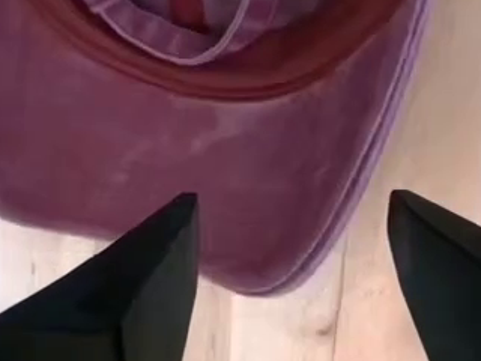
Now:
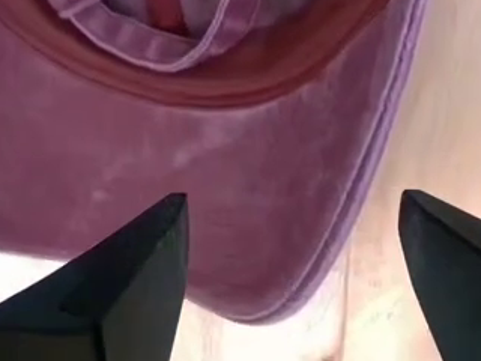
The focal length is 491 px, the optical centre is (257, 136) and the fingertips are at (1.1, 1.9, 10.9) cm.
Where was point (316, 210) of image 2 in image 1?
[322, 196]
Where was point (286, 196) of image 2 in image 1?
[294, 182]
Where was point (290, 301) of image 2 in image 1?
[294, 277]
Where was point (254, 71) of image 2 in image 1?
[269, 68]
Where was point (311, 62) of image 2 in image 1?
[323, 62]
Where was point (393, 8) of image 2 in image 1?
[399, 20]
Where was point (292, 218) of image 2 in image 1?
[299, 203]
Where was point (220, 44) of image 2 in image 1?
[238, 42]
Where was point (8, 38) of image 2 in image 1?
[44, 30]
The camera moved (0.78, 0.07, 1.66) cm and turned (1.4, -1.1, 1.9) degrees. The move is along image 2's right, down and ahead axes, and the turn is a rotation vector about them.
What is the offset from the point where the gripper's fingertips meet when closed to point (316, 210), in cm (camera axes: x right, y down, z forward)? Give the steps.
Match in image 1: (322, 196)
Lens distortion: small
With the camera's turn undone = (322, 196) rotated by (-1.4, 1.1, -1.9) degrees = (334, 206)
Shift in x = 334 - 316 = 18 px
Pixels from centre = 334 - 257 = 77 px
Depth = (focal length * move right - pixels from centre * move ahead) / shift = (491 * 0.78 - 77 * 1.66) / 18 = (382.98 - 127.82) / 18 = 255.16 / 18 = 14.2 cm
Right of the camera = (x - centre x) * depth / focal length = (316 - 257) * 14.2 / 491 = 1.7 cm
Down from the camera = (y - centre y) * depth / focal length = (210 - 136) * 14.2 / 491 = 2.1 cm
From the fingertips = (right, down, depth) - fingertips = (1.7, 2.1, 14.2) - (1.1, 1.9, 10.9) = (0.6, 0.2, 3.3) cm
Between the fingers? no
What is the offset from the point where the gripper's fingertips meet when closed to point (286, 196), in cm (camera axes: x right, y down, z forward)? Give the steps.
Match in image 1: (294, 182)
Lens distortion: small
With the camera's turn undone = (294, 182) rotated by (-1.4, 1.1, -1.9) degrees = (305, 193)
Shift in x = 305 - 286 = 19 px
Pixels from centre = 305 - 257 = 48 px
Depth = (focal length * move right - pixels from centre * move ahead) / shift = (491 * 0.78 - 48 * 1.66) / 19 = (382.98 - 79.68) / 19 = 303.3 / 19 = 16.0 cm
Right of the camera = (x - centre x) * depth / focal length = (286 - 257) * 16.0 / 491 = 0.9 cm
Down from the camera = (y - centre y) * depth / focal length = (196 - 136) * 16.0 / 491 = 2.0 cm
From the fingertips = (right, down, depth) - fingertips = (0.9, 2.0, 16.0) - (1.1, 1.9, 10.9) = (-0.2, 0.1, 5.1) cm
Between the fingers? no
